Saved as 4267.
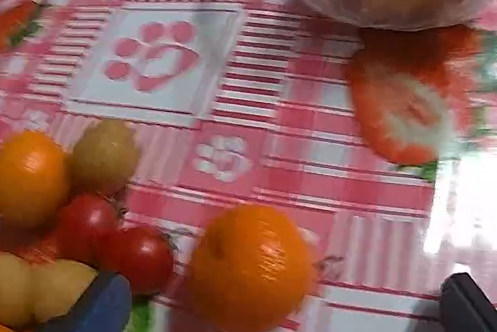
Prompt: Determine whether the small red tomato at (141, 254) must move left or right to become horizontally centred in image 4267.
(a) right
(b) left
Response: (a)

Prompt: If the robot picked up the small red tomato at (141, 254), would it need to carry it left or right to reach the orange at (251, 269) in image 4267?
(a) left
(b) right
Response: (b)

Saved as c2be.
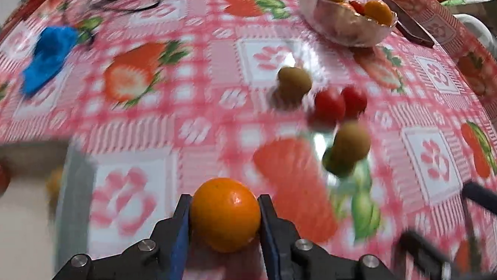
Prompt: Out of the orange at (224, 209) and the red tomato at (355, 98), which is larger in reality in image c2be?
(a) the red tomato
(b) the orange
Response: (b)

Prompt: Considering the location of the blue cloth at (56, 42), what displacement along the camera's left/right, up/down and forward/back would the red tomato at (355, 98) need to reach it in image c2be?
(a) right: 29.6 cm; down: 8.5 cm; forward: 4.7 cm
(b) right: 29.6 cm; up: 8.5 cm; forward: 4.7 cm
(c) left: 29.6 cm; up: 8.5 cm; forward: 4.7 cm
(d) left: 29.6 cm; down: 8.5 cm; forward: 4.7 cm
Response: (c)

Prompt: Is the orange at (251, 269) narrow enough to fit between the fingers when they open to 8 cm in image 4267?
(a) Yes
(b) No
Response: (a)

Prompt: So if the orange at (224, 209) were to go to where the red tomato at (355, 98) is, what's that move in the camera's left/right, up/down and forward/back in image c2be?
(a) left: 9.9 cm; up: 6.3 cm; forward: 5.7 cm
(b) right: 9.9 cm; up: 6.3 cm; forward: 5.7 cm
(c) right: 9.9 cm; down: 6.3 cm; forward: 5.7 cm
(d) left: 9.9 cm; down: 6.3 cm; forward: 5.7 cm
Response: (b)

